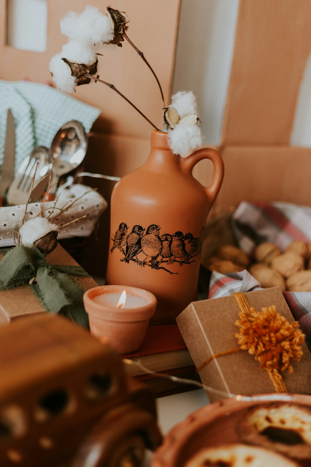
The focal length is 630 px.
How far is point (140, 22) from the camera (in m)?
0.709
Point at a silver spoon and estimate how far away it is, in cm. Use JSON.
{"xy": [68, 148], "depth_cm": 74.4}
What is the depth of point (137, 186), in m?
0.608
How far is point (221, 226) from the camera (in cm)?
77.9
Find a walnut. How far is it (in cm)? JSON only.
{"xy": [222, 266], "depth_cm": 70.2}
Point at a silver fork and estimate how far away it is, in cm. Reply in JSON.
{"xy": [28, 175], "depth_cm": 73.7}
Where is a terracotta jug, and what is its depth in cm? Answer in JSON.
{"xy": [160, 227], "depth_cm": 60.2}
